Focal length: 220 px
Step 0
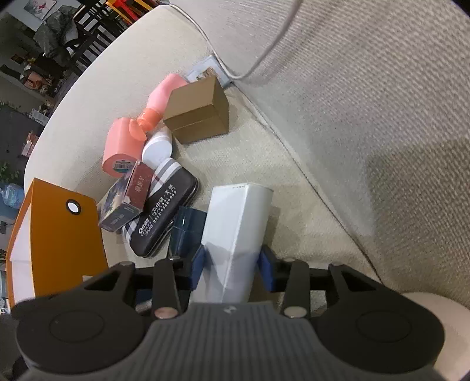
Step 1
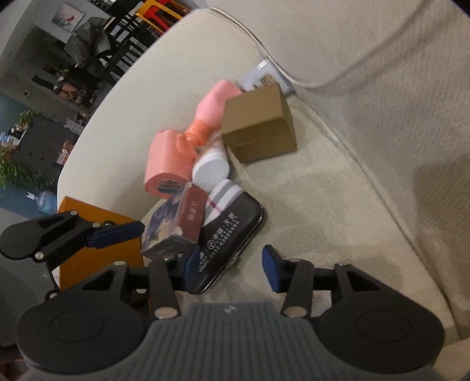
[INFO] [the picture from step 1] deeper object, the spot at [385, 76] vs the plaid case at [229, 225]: The plaid case at [229, 225].
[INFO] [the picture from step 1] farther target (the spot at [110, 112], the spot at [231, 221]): The spot at [110, 112].
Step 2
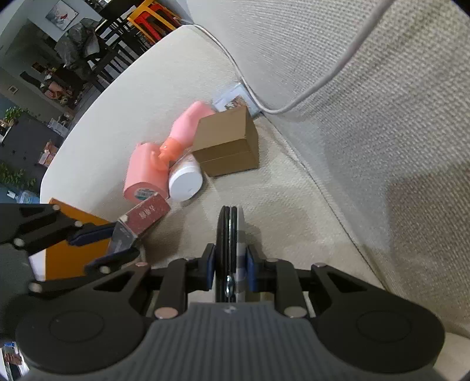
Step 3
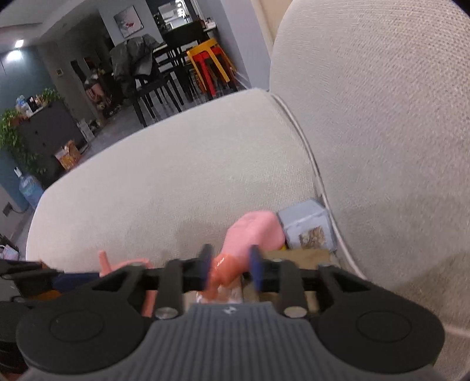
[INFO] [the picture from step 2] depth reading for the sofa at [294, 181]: 0.20 m.
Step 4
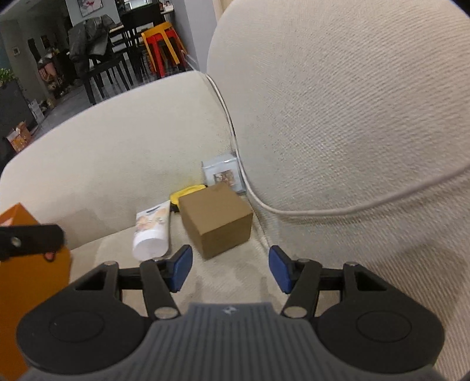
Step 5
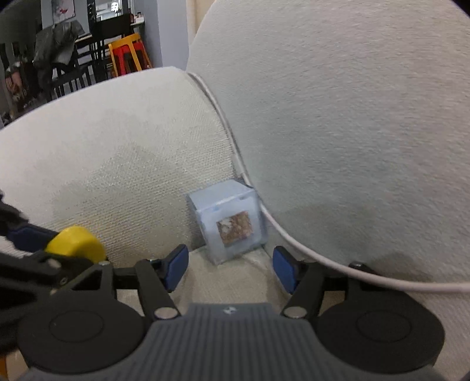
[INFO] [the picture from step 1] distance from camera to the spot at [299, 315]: 0.06 m.
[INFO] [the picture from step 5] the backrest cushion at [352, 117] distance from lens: 0.08 m.
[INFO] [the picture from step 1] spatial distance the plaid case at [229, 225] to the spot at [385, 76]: 0.15 m.
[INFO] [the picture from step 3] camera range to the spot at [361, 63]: 0.11 m.
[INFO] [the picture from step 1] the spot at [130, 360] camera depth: 0.04 m.
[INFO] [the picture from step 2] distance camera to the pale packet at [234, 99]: 0.23 m.
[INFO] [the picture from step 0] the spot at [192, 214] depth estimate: 0.17 m.
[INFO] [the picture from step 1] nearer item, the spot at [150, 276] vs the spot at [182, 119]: The spot at [150, 276].
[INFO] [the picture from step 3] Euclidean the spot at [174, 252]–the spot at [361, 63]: 0.24 m.
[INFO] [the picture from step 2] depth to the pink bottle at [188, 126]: 0.24 m.
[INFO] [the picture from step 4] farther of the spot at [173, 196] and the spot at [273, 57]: The spot at [173, 196].
